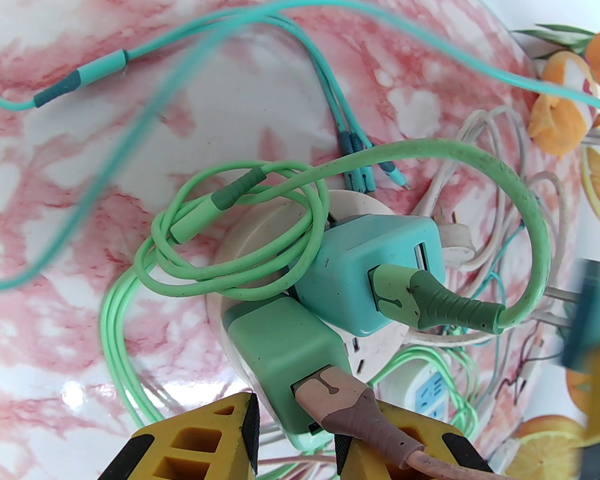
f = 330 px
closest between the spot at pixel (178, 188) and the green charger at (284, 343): The green charger at (284, 343)
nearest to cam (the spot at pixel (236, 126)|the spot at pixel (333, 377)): The spot at pixel (333, 377)
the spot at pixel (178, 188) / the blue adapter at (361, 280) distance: 85 mm
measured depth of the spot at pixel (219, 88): 127 mm
